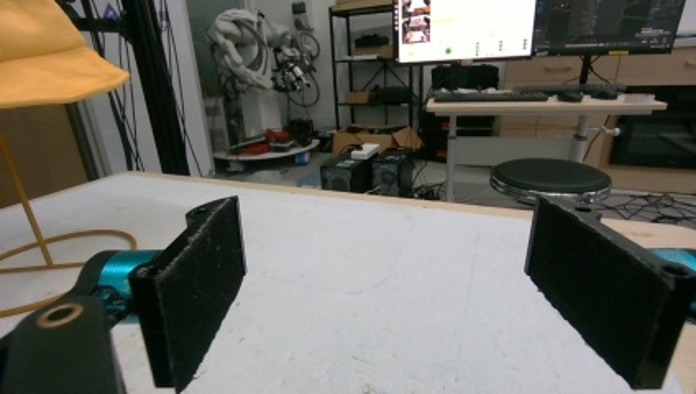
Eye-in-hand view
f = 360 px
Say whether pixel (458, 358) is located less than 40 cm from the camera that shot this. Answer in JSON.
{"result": true}
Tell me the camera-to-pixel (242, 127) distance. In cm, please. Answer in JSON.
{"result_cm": 316}
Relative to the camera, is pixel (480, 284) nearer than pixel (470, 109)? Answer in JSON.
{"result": true}
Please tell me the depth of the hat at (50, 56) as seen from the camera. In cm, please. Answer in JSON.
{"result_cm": 29}
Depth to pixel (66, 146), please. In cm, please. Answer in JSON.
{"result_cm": 169}
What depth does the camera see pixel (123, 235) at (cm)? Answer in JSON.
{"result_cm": 43}
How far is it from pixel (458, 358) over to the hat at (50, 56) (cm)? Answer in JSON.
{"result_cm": 39}
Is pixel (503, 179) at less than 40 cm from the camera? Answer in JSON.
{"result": false}
